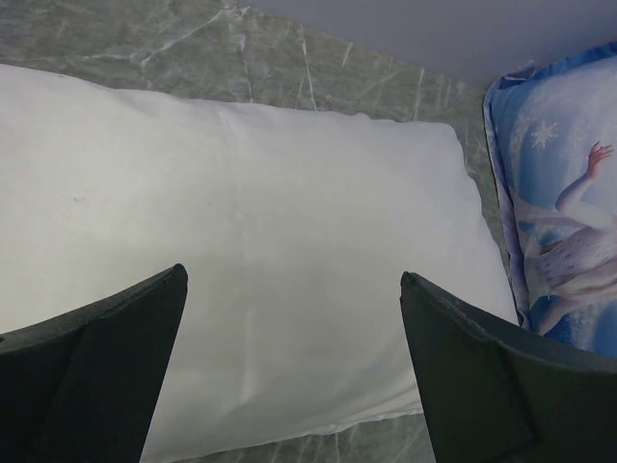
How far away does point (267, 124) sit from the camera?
0.292 metres

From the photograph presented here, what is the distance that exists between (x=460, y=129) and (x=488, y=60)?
0.448 ft

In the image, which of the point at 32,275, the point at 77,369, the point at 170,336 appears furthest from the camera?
the point at 32,275

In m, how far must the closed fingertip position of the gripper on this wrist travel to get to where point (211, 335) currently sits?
0.113

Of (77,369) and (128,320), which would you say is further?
(128,320)

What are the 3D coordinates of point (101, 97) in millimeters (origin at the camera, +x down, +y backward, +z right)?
(-91, -251, -138)

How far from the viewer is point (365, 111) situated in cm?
59.9

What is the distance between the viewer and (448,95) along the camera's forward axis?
27.31 inches

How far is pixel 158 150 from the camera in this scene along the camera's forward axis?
0.804 ft

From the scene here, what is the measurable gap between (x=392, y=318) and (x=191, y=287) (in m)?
0.157

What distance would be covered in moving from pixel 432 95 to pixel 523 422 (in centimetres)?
69.5

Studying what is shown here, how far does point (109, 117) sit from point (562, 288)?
57.0 centimetres

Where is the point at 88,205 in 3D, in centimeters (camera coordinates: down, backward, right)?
(-1.6, -21.6, -12.6)

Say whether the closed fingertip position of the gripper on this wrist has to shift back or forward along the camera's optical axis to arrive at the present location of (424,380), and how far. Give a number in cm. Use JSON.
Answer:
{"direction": "back", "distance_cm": 2.8}

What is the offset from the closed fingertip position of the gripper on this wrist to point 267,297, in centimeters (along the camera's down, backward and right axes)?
(2.5, -10.6, -2.1)

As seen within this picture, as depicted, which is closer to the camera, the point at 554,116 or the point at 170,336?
the point at 170,336

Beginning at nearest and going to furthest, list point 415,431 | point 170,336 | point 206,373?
1. point 170,336
2. point 206,373
3. point 415,431

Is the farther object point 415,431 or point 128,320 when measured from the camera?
point 415,431

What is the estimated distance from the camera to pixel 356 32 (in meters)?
0.619

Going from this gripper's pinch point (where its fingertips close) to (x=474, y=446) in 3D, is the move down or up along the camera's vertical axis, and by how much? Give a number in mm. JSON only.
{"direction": "down", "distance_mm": 30}

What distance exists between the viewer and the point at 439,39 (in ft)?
2.078

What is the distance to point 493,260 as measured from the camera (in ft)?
1.180

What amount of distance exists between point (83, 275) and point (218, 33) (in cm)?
44.5

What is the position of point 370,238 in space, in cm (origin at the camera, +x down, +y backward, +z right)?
(0.4, -29.5, 5.0)

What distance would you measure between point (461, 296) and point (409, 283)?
207 mm

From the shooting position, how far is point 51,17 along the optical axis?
0.442m

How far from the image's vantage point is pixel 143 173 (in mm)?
235
